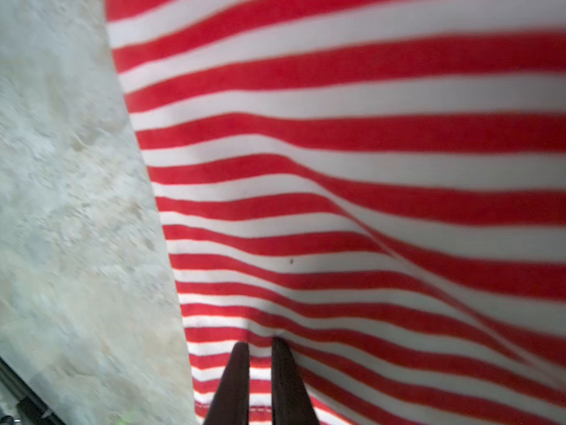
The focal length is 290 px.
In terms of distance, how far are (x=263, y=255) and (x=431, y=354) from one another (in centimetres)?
4.6

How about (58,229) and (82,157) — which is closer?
(82,157)

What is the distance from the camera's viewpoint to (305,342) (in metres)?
0.091

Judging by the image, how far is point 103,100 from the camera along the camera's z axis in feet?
0.288

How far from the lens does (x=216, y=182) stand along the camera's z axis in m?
0.081

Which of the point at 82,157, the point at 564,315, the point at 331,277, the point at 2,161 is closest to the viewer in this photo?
the point at 564,315

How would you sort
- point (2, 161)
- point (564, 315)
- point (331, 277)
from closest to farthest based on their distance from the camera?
point (564, 315), point (331, 277), point (2, 161)

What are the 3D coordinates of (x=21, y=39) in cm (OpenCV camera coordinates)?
(-9.4, -5.8, 9.3)

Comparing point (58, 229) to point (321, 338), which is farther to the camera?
point (58, 229)

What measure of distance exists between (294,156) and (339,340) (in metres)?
0.051

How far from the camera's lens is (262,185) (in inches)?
2.98

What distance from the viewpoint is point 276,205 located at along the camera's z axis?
3.02 inches

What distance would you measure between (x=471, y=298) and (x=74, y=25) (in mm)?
125

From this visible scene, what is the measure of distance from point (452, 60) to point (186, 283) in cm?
9.5

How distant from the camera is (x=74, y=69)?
0.289 feet

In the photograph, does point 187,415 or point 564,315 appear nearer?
point 564,315

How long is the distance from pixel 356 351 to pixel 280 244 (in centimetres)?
3.4

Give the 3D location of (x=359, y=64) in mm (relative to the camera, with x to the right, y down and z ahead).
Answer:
(14, -25, 53)

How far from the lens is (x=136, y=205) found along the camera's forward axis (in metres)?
0.101

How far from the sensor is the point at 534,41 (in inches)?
1.78

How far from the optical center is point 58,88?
0.095m

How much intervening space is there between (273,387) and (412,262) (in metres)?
0.046

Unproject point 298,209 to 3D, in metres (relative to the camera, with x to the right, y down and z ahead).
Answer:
(0.004, -0.001, 0.075)
